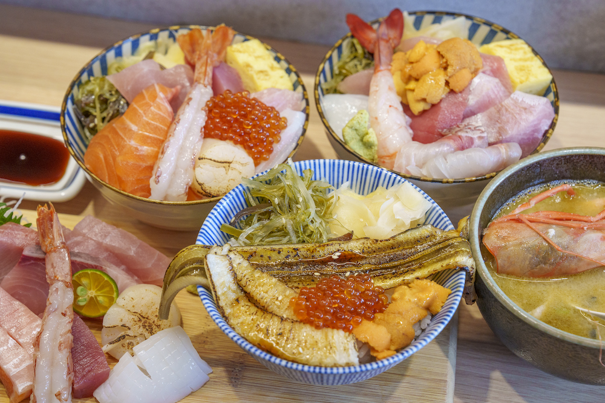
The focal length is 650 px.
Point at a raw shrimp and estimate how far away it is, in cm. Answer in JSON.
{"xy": [189, 116], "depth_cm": 38.6}
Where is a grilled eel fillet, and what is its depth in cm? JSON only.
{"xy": [339, 260], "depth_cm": 32.8}
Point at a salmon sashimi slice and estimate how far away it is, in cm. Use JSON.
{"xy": [132, 141], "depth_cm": 38.5}
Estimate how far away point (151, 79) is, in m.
0.420
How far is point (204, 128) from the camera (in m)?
0.388
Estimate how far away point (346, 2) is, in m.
0.495
